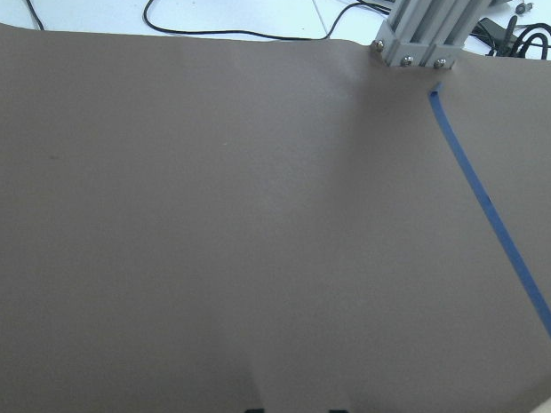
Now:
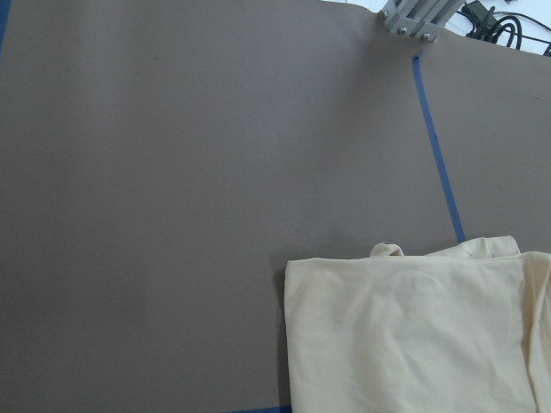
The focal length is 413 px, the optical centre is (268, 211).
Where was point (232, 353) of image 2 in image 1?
out of view
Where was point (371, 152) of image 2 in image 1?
[396, 239]
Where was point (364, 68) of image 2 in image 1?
[365, 118]
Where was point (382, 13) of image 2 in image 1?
[376, 44]
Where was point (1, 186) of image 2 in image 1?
out of view
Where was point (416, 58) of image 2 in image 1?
[433, 93]
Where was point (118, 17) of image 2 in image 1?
out of view
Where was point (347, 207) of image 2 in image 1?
[373, 342]
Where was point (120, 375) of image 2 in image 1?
out of view
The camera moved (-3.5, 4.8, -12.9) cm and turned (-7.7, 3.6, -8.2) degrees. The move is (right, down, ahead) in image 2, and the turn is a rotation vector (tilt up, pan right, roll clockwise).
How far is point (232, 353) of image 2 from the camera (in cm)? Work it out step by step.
Match in image 1: out of view, so can't triangulate
Depth ≈ 27.7 cm
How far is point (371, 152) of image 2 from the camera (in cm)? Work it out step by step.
Match in image 1: (396, 239)
Lens distortion: small
With the camera's turn undone = (396, 239) rotated by (7.7, -3.6, 8.2) degrees = (367, 199)
Parallax in y = 199 - 152 = 47 px
Pixels from centre = 199 - 211 = -12 px
Depth = (focal length * move down - pixels from centre * move ahead) / parallax = (413 * 4.8 - (-12) * (-12.9)) / 47 = (1982.4 - 154.8) / 47 = 1827.6 / 47 = 38.9 cm
